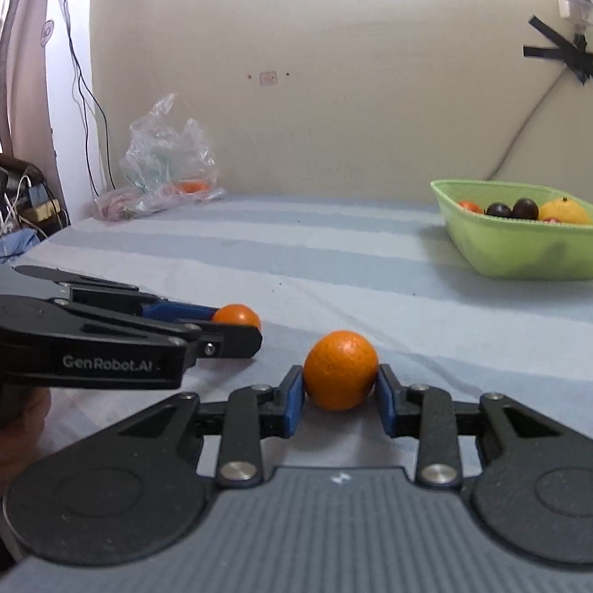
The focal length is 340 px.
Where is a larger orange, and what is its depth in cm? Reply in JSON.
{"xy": [340, 370], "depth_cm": 12.9}
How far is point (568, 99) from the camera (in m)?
0.347
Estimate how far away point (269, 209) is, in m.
0.487
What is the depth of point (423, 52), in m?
0.396
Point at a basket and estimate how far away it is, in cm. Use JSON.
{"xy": [532, 250], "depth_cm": 22.5}
